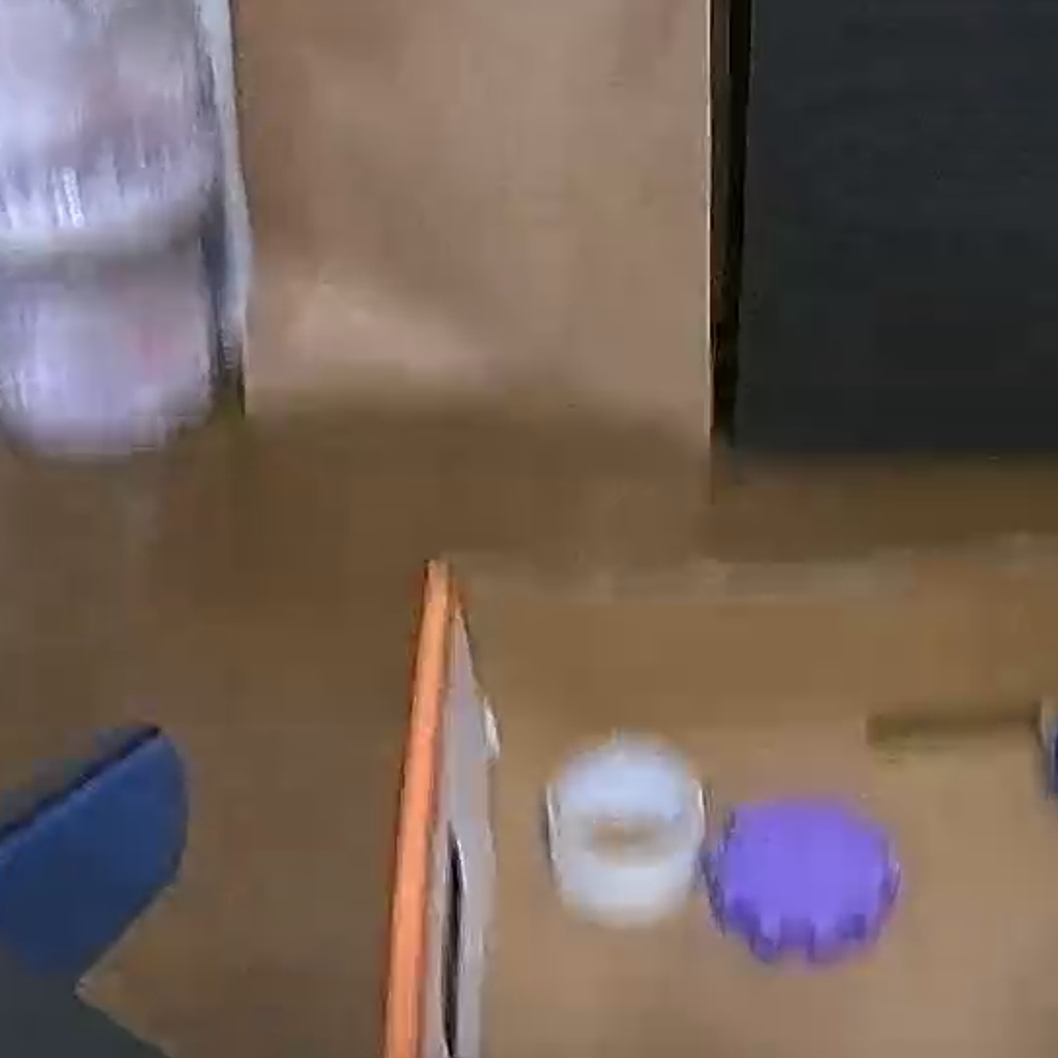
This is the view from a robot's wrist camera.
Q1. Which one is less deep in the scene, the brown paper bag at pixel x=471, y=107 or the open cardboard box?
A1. The open cardboard box.

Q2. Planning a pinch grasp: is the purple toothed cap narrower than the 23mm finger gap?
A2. no

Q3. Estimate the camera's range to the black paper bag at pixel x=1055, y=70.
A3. Looks like 528mm.

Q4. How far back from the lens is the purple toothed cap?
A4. 384mm.

